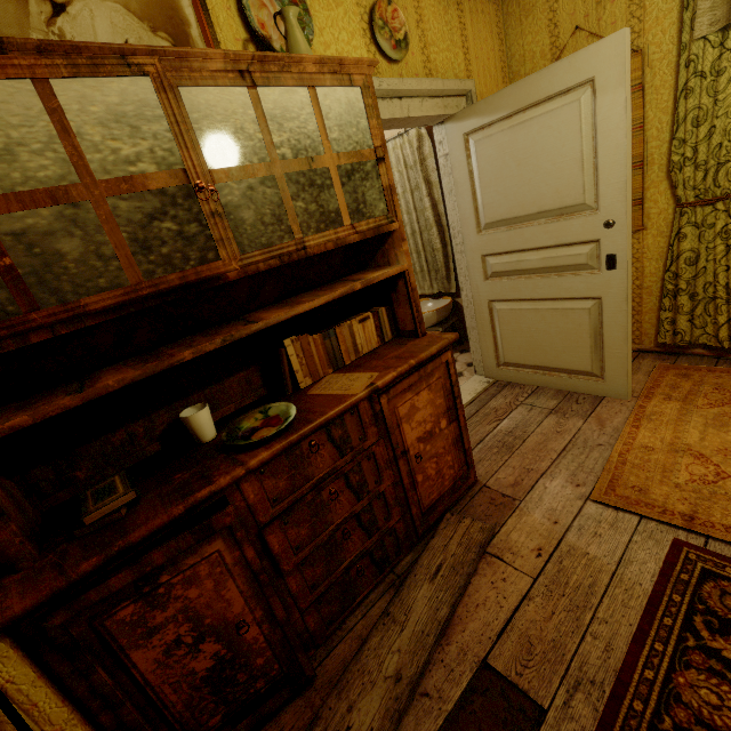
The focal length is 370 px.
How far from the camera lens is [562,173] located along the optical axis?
2.23 metres

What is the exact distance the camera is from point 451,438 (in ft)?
6.59

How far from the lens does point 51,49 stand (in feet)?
3.04

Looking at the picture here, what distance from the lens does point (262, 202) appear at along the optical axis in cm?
133

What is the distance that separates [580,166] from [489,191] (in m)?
0.60

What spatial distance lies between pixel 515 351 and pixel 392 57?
2178 mm

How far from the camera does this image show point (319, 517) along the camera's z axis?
4.85 ft

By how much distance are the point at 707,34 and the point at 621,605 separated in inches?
119

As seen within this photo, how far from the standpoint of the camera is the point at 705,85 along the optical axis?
2152 millimetres

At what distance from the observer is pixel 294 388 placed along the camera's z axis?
1761mm

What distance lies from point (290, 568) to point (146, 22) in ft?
7.16

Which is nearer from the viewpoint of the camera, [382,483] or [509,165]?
[382,483]

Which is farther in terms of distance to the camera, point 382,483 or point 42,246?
point 382,483

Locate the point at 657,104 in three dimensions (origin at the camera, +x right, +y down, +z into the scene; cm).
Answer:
(193, -173, 242)

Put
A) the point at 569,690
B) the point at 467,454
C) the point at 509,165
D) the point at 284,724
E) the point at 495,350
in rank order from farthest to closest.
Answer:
1. the point at 495,350
2. the point at 509,165
3. the point at 467,454
4. the point at 284,724
5. the point at 569,690

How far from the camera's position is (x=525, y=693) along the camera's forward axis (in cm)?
125

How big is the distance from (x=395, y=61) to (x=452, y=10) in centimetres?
74

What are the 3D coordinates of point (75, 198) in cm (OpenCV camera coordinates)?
(-77, -45, 97)

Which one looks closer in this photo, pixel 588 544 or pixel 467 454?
pixel 588 544

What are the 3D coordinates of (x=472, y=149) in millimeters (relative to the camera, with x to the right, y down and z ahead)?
(754, -1528, 2580)

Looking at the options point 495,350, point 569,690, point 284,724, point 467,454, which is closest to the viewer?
point 569,690

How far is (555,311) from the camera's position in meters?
2.62

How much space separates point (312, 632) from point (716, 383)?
9.57 feet
